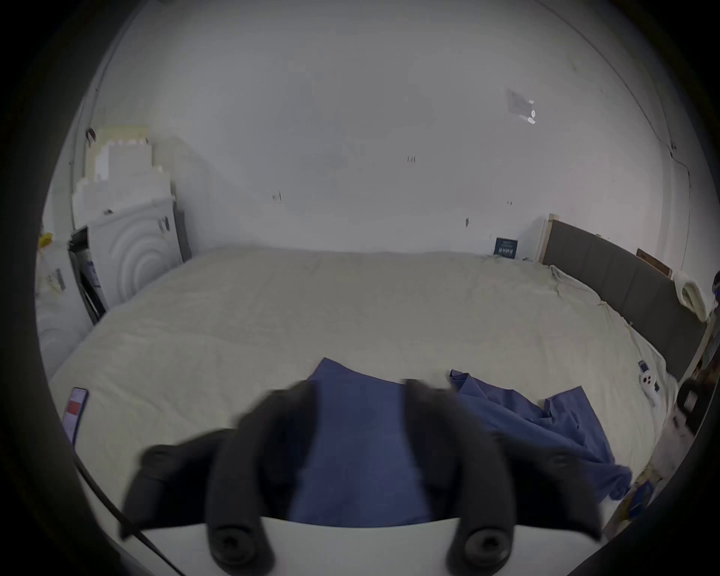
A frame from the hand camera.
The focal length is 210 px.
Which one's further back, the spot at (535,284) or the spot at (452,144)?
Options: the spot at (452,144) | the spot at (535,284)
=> the spot at (452,144)
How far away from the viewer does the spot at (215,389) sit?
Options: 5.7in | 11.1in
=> 11.1in
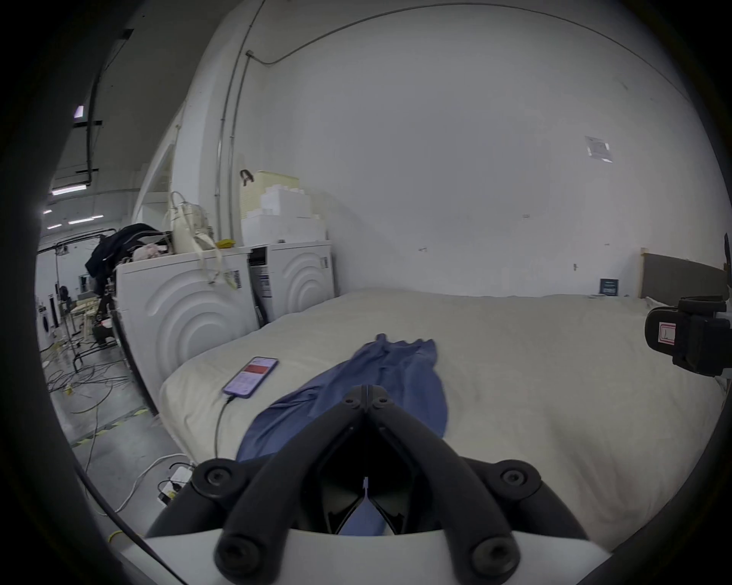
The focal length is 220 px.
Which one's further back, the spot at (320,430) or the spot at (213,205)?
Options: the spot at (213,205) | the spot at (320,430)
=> the spot at (213,205)
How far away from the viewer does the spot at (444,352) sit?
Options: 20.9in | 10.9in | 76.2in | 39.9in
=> 20.9in
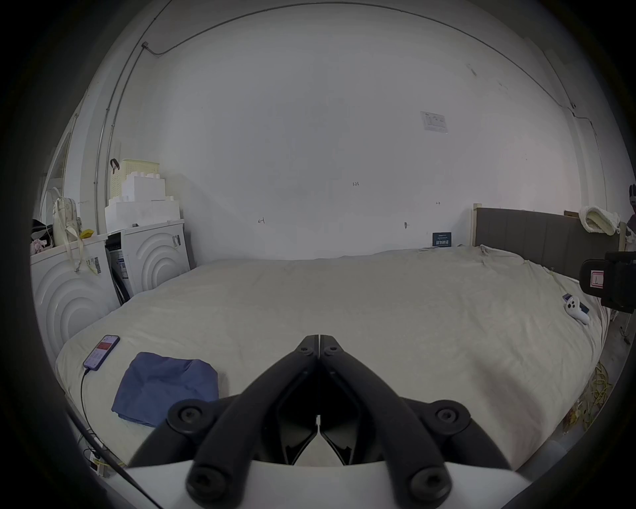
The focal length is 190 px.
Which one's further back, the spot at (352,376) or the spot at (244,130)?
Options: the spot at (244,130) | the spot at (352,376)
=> the spot at (244,130)
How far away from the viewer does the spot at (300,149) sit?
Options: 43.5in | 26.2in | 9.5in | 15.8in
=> 43.5in
